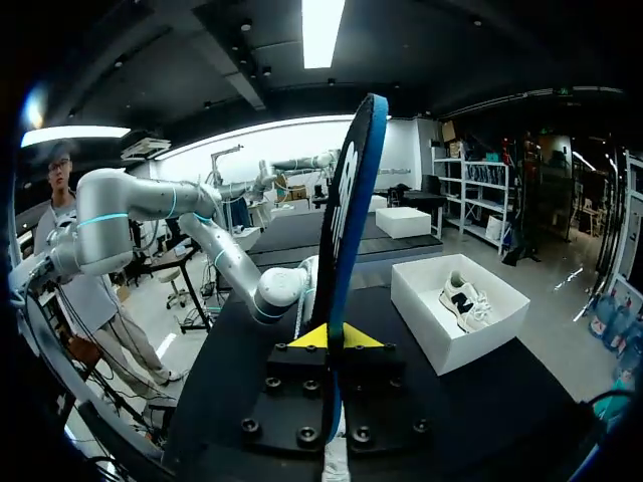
How far off is the point at 382,256 from the shoebox at pixel 443,341?
A: 2.792 m
B: 0.828 m
C: 1.521 m

B

Quick check: how far is the point at 237,150 from the point at 364,264?
A: 0.865 m
B: 1.555 m

B

What's the straight distance from the point at 419,142 over to the point at 367,151?
A: 5.040 m
B: 23.175 m
C: 10.807 m

A

In three-dimensional space, how far apart are the point at 243,283 and the point at 351,118?
A: 6.423 m
B: 4.569 m

B

Looking at this photo, would you say the point at 237,150 is nearer to the camera than the shoebox at pixel 443,341?
A: Yes
B: No

B

is the point at 364,264 behind the point at 367,151 depth-wise
A: No
B: Yes

B

What depth does the camera see the point at 351,118 at?
A: 4.007 m
B: 8.069 m
C: 1.989 m

A

The point at 419,142 and the point at 243,283: which of them is farther from the lens?
A: the point at 419,142
B: the point at 243,283

A

